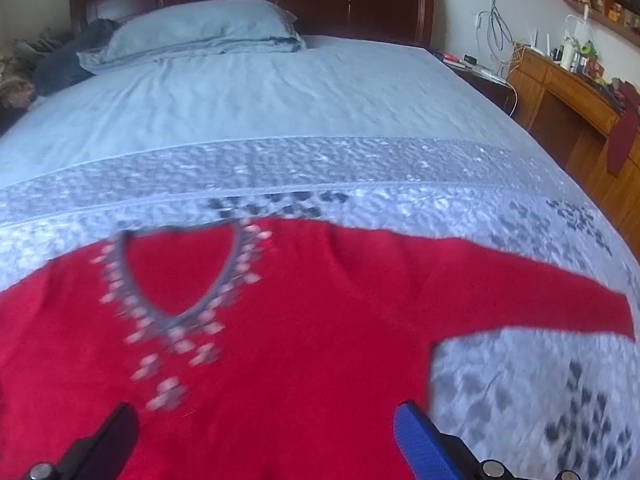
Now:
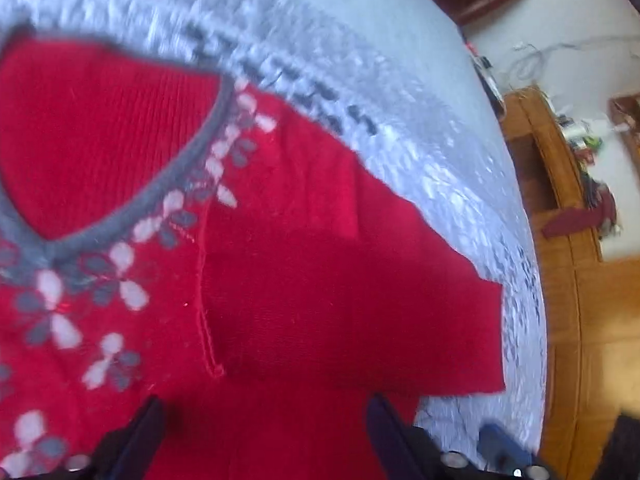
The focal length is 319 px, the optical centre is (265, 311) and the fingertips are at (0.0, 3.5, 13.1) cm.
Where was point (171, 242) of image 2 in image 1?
[229, 303]
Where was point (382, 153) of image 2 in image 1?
[355, 209]
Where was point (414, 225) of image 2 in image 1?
[391, 242]
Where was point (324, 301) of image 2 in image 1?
[319, 306]
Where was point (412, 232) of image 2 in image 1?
[390, 247]
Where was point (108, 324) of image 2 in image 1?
[204, 340]
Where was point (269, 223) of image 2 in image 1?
[279, 280]
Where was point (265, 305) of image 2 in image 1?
[281, 316]
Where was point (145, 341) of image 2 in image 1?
[222, 342]
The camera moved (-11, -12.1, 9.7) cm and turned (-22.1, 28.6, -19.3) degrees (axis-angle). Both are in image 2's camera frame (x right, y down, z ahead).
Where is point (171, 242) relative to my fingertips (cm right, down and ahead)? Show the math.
Same point in image 1: (229, 303)
Lens distortion: small
Corrected for the turn = (229, 303) rotated by (22.1, -28.6, 19.3) degrees = (60, 105)
Parallax in y = 105 − 242 = -137 px
Pixels from centre = 105 − 311 = -206 px
Depth = (focal length × move down − pixels from centre × move ahead) / parallax = (319 × (-12.1) − (-206) × 9.7) / (-137) = (-3859.9 − (-1998.2)) / (-137) = -1861.7 / (-137) = 13.6 cm
Right of the camera ≈ -4.2 cm
Down from the camera ≈ -3.1 cm
From the fingertips = (right, down, depth) − fingertips = (-4.2, -3.1, 13.6) − (0.0, 3.5, 13.1) = (-4.2, -6.6, 0.5) cm
Between the fingers? no
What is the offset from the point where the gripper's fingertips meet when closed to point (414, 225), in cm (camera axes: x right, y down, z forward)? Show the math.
Same point in image 1: (391, 242)
Lens distortion: significant, but it mostly cancels in the depth
Corrected for the turn = (391, 242) rotated by (22.1, -28.6, 19.3) degrees = (271, 131)
Parallax in x = 271 − 414 = -143 px
Pixels from centre = 271 − 265 = 6 px
Depth = (focal length × move right − pixels from centre × move ahead) / parallax = (319 × (-11) − 6 × 9.7) / (-143) = (-3509 − 58.2) / (-143) = -3567.2 / (-143) = 24.9 cm
Right of the camera ≈ 12.9 cm
Down from the camera ≈ -7.6 cm
From the fingertips = (right, down, depth) − fingertips = (12.9, -7.6, 24.9) − (0.0, 3.5, 13.1) = (12.9, -11.1, 11.8) cm
Between the fingers? no
